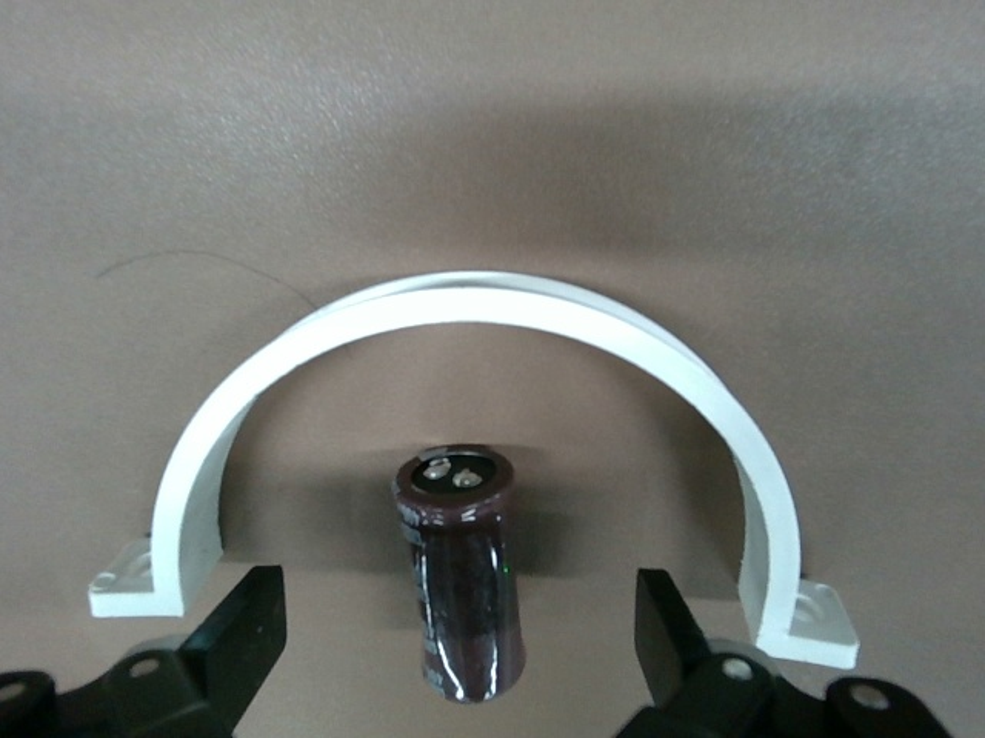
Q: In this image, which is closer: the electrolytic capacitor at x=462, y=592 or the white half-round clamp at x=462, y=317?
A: white half-round clamp
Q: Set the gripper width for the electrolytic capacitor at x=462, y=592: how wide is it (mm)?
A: 24
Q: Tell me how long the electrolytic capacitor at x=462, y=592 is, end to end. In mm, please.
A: 67
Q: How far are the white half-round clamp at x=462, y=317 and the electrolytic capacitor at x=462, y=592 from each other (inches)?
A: 2.7
